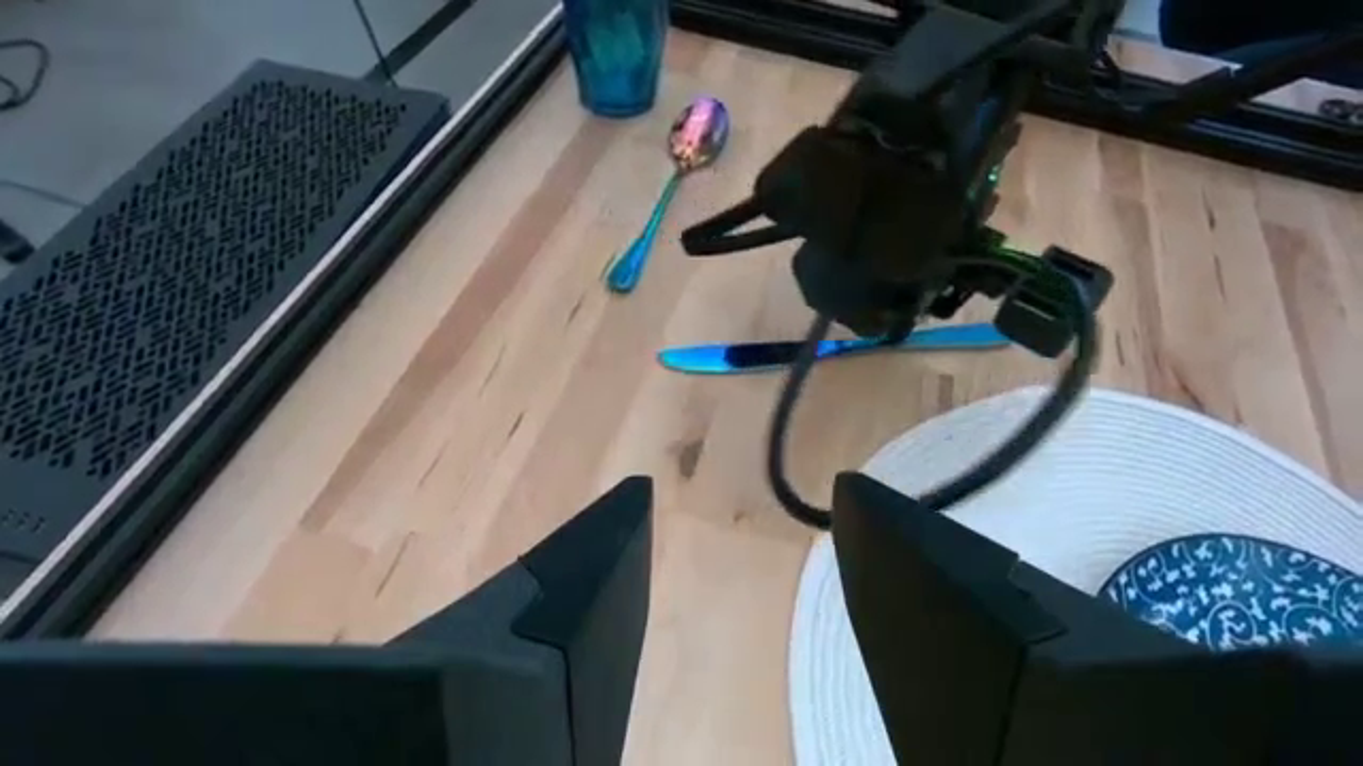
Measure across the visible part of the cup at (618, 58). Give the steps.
Real size ≈ 6.8 cm
Edges: (571, 58), (661, 58)
Apparent size = 661 − 571 = 90 px
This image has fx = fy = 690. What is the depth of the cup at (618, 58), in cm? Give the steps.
Depth = focal length × real size ÷ apparent size = 690 × 6.8 ÷ 90 = 52.1 cm
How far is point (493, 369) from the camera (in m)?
0.400
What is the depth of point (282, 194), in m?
0.682
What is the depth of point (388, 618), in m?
0.315
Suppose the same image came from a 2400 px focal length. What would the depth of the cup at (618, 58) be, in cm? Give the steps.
Depth = focal length × real size ÷ apparent size = 2400 × 6.8 ÷ 90 = 181.3 cm
